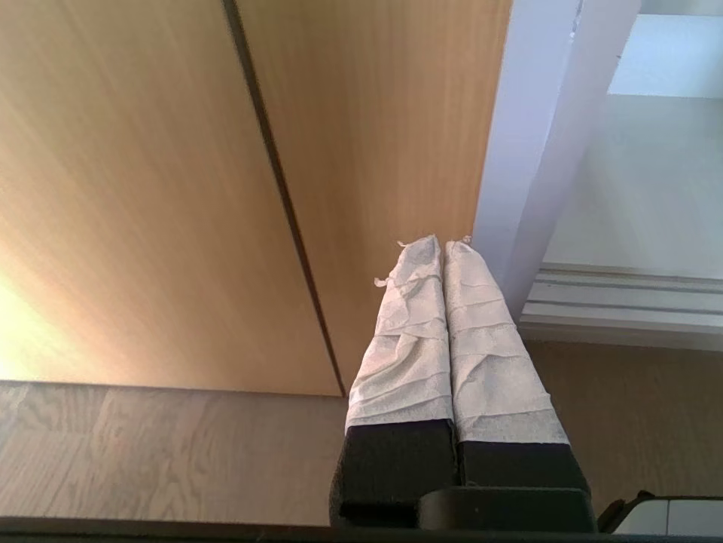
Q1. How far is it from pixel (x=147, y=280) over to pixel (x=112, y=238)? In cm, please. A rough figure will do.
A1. 7 cm

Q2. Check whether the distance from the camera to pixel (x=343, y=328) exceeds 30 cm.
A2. Yes

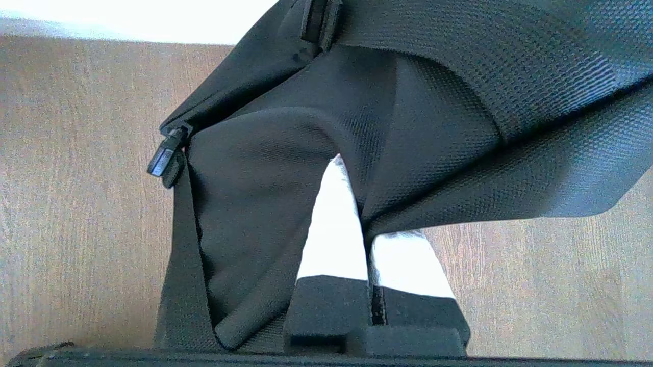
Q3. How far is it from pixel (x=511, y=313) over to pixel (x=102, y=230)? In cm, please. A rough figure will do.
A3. 92 cm

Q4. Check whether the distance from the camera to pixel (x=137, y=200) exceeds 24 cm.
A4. Yes

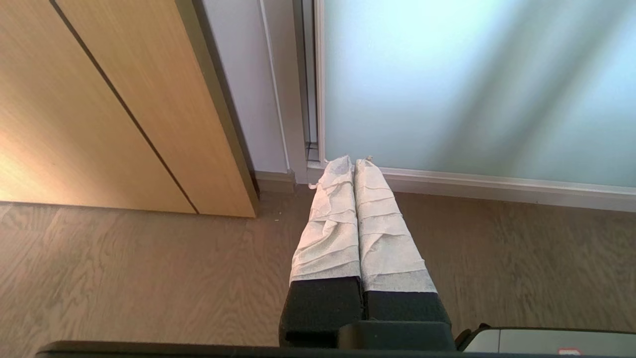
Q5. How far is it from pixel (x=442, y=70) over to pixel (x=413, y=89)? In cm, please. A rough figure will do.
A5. 6 cm

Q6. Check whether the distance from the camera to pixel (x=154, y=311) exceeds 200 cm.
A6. No

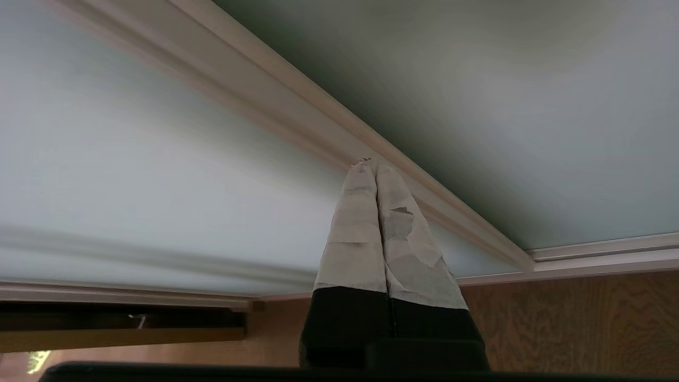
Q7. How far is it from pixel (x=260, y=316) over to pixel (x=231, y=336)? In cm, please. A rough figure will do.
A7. 13 cm

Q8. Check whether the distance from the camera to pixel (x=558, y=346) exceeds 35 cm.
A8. Yes

